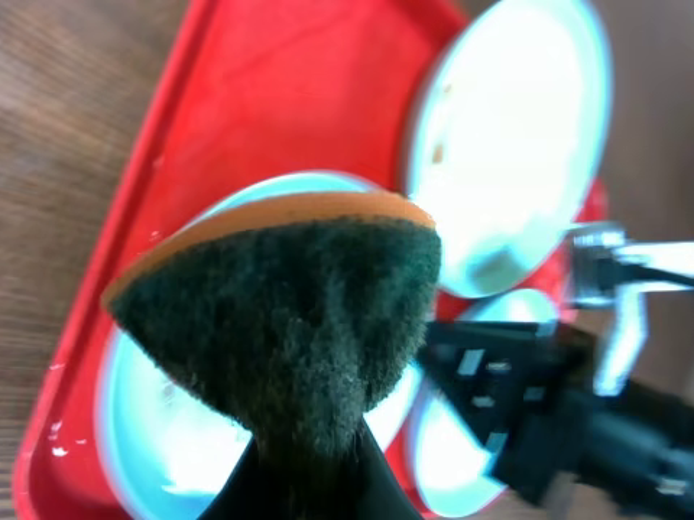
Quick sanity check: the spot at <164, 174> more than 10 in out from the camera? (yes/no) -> No.
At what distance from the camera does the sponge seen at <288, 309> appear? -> 7.4 cm.
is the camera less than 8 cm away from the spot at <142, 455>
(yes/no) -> No.
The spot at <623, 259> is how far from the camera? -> 21.3 cm.
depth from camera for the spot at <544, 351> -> 23.0 cm.
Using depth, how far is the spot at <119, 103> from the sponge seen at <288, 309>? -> 13.6 cm.
